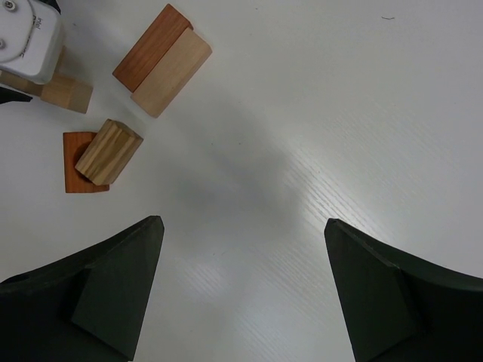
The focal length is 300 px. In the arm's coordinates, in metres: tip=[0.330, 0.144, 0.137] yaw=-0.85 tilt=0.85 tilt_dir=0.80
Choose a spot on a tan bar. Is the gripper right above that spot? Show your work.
Tan bar: pixel (173, 72)
Going straight down, the gripper lands at: (256, 204)
Offset right in the picture: about -0.079 m
Offset up in the picture: about 0.130 m
Picture right, in the arm's axes = (cos(yaw), sin(yaw)) = (cos(-0.85), sin(-0.85)) = (0.660, -0.751)
Picture up, in the arm's axes = (-sin(yaw), cos(yaw)) = (0.751, 0.660)
Move = offset right * picture right + offset up * picture up = -0.079 * (0.660, -0.751) + 0.130 * (0.751, 0.660) = (0.045, 0.145) m
Target = tip + move = (0.330, 0.144) + (0.045, 0.145) = (0.375, 0.289) m
Distance to move = sqrt(0.045^2 + 0.145^2) = 0.152 m
Lined up (within 0.02 m)? 0.152 >= 0.02, so no
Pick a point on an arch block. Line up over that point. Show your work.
Arch block: pixel (79, 177)
Going straight down, the gripper lands at: (256, 204)
Offset right in the picture: about -0.170 m
Offset up in the picture: about 0.029 m
Picture right, in the arm's axes = (cos(yaw), sin(yaw)) = (cos(-0.85), sin(-0.85)) = (0.660, -0.751)
Picture up, in the arm's axes = (-sin(yaw), cos(yaw)) = (0.751, 0.660)
Move = offset right * picture right + offset up * picture up = -0.170 * (0.660, -0.751) + 0.029 * (0.751, 0.660) = (-0.090, 0.147) m
Target = tip + move = (0.330, 0.144) + (-0.090, 0.147) = (0.240, 0.291) m
Distance to move = sqrt((-0.090)^2 + 0.147^2) = 0.172 m
Already lined up (within 0.02 m)? 0.172 >= 0.02, so no
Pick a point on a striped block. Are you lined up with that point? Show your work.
Striped block: pixel (110, 151)
Going straight down, the gripper lands at: (256, 204)
Offset right in the picture: about -0.137 m
Offset up in the picture: about 0.054 m
Picture right, in the arm's axes = (cos(yaw), sin(yaw)) = (cos(-0.85), sin(-0.85)) = (0.660, -0.751)
Picture up, in the arm's axes = (-sin(yaw), cos(yaw)) = (0.751, 0.660)
Move = offset right * picture right + offset up * picture up = -0.137 * (0.660, -0.751) + 0.054 * (0.751, 0.660) = (-0.050, 0.139) m
Target = tip + move = (0.330, 0.144) + (-0.050, 0.139) = (0.280, 0.283) m
Distance to move = sqrt((-0.050)^2 + 0.139^2) = 0.148 m
Lined up (within 0.02 m)? 0.148 >= 0.02, so no
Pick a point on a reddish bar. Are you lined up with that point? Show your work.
Reddish bar: pixel (151, 49)
Going straight down, the gripper lands at: (256, 204)
Offset right in the picture: about -0.100 m
Offset up in the picture: about 0.153 m
Picture right, in the arm's axes = (cos(yaw), sin(yaw)) = (cos(-0.85), sin(-0.85)) = (0.660, -0.751)
Picture up, in the arm's axes = (-sin(yaw), cos(yaw)) = (0.751, 0.660)
Move = offset right * picture right + offset up * picture up = -0.100 * (0.660, -0.751) + 0.153 * (0.751, 0.660) = (0.049, 0.176) m
Target = tip + move = (0.330, 0.144) + (0.049, 0.176) = (0.379, 0.320) m
Distance to move = sqrt(0.049^2 + 0.176^2) = 0.183 m
Lined up (within 0.02 m)? 0.183 >= 0.02, so no
